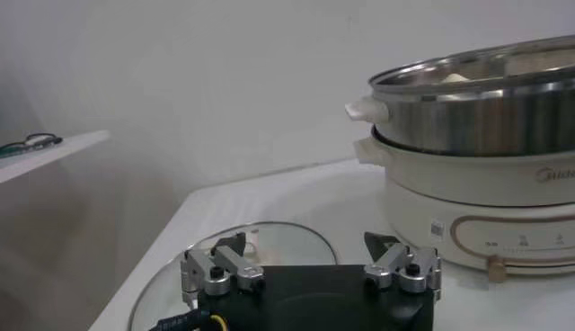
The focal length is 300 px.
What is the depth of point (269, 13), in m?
0.640
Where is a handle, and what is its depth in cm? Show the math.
Pixel: (368, 110)
Edges: (346, 109), (388, 109)
Size in pixels = 388 − 346 = 42 px
Actual size ≈ 5.3 cm
Distance = focal length × actual size ÷ size in pixels = 300 × 5.3 ÷ 42 = 37.9 cm
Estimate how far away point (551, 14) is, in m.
0.641
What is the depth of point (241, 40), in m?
0.660
